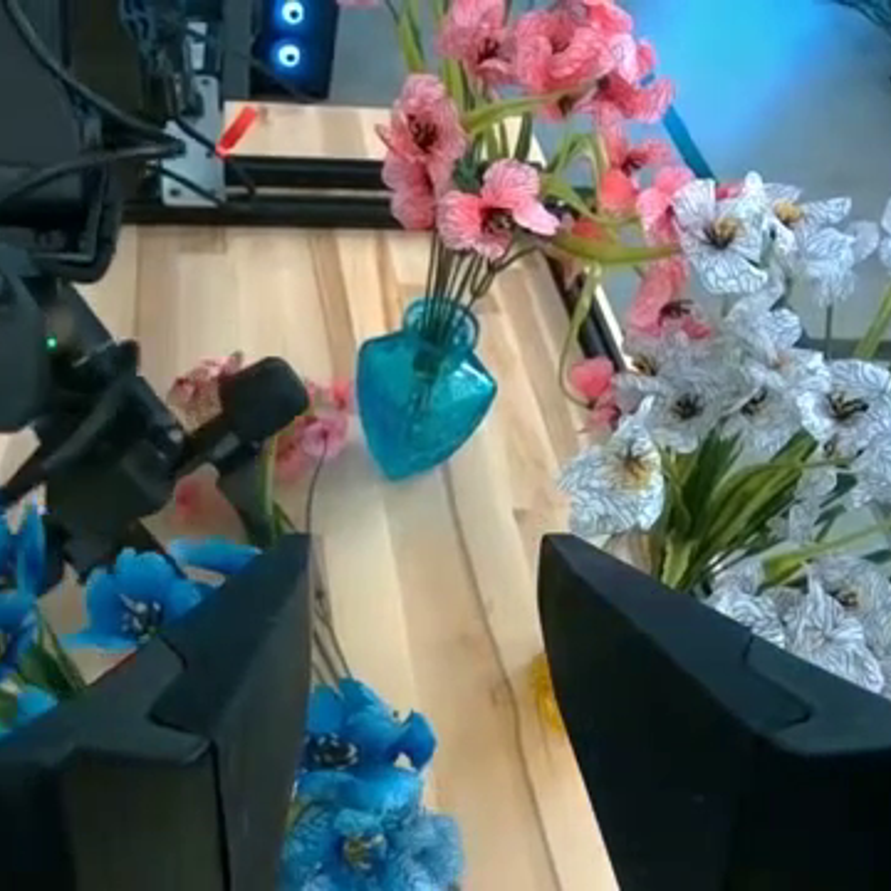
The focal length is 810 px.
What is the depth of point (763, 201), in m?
0.231
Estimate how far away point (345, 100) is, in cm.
227.1
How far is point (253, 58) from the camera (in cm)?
210.9
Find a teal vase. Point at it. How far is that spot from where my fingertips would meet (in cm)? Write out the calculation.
Where the fingertips would meet: at (447, 574), depth ≈ 10.9 cm
Teal vase: at (426, 382), depth ≈ 48.2 cm
Forward = object depth − fingertip depth = 48.2 − 10.9 = 37.3 cm
Right of the fingertips ≈ 2.4 cm
Down from the fingertips ≈ -5.1 cm
Total distance = √(forward² + right² + down²) = √(37.3² + 2.4² + (-5.1)²) = 37.7 cm
